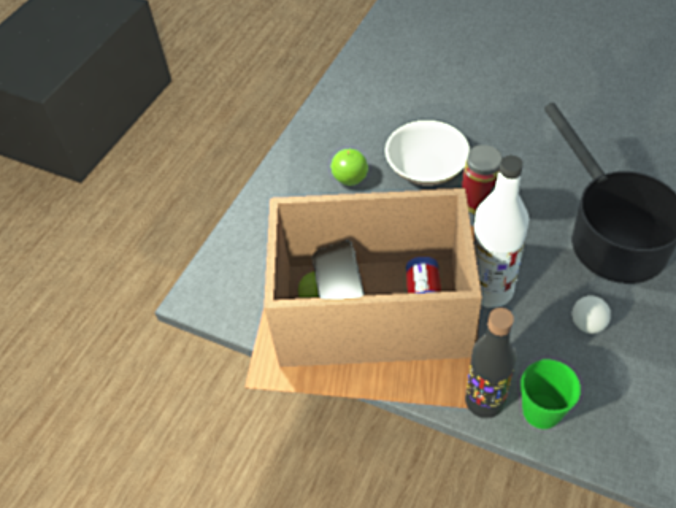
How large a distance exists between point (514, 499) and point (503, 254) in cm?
78.4

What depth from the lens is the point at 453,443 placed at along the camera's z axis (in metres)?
1.755

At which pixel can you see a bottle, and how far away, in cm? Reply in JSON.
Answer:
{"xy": [500, 235], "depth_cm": 108.2}

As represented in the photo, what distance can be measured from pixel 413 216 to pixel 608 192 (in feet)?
1.215

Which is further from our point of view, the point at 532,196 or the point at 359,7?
the point at 359,7

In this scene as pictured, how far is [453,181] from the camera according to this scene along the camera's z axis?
140.0 cm

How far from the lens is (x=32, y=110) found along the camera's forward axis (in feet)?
6.896

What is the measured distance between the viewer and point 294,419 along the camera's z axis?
181.7 centimetres

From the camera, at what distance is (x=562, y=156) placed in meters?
1.421

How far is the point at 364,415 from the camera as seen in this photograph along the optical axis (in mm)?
1812

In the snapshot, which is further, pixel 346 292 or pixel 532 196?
pixel 532 196

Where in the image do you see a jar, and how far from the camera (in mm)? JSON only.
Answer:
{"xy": [480, 175], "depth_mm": 1266}

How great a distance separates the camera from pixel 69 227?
221.5 centimetres

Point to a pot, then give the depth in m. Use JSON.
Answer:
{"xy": [622, 218], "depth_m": 1.320}

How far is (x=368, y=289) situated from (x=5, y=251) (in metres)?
1.343

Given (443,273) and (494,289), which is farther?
(443,273)

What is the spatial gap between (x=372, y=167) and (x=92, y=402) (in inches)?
37.37

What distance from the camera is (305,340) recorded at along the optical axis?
112.9cm

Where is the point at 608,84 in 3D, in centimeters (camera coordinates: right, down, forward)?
(55.7, -34.7, 153.2)

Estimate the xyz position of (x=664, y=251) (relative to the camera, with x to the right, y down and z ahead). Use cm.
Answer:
(51.4, -0.3, 117.7)
